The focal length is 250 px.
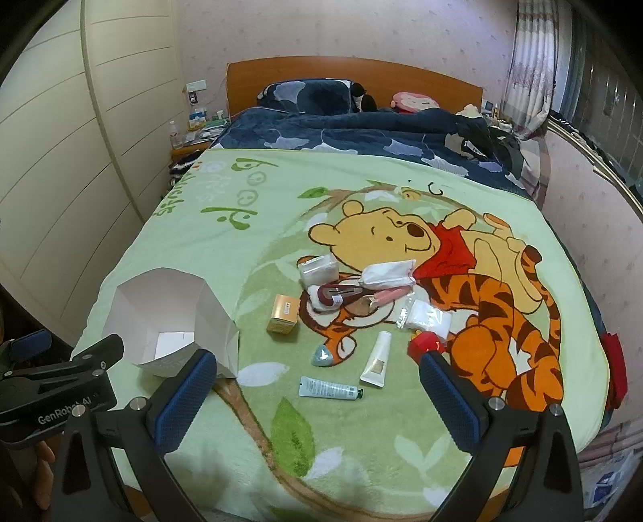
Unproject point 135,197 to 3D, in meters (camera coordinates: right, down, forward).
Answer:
(-1.100, -0.487, 1.150)

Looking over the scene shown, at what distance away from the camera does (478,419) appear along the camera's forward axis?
0.205 feet

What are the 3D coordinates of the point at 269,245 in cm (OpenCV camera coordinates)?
(-11.8, -8.1, 62.0)

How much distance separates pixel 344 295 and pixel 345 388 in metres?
0.189

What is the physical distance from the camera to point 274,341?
0.468 metres

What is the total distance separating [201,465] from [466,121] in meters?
1.990

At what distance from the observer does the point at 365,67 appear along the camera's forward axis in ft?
3.919

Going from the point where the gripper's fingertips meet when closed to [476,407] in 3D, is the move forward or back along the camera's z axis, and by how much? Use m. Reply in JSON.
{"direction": "back", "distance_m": 0.061}

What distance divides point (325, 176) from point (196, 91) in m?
1.548

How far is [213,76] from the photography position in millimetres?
1269

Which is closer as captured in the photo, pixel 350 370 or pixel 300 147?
pixel 350 370

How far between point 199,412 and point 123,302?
243 millimetres

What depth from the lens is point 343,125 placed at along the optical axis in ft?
3.811

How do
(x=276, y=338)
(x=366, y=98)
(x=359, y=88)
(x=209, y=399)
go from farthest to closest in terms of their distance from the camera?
(x=359, y=88), (x=366, y=98), (x=276, y=338), (x=209, y=399)

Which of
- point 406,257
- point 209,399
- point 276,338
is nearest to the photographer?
point 209,399

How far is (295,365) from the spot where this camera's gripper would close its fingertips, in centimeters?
33.5

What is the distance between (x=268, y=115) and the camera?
1320 mm

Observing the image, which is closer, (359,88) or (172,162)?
(359,88)

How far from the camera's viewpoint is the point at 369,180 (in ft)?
2.625

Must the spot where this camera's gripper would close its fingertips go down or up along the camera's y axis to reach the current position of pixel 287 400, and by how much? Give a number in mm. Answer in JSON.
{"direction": "down", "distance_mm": 180}

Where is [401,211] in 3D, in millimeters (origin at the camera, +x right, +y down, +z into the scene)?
(255, -197, 696)

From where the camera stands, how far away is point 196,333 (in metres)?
0.296

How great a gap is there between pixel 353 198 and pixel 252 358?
1.803 feet

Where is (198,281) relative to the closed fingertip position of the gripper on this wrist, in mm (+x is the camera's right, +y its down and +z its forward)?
(-181, -31, 218)

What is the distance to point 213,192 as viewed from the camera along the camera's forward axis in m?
0.769

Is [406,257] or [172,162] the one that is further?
[172,162]

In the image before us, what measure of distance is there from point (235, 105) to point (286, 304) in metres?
1.749
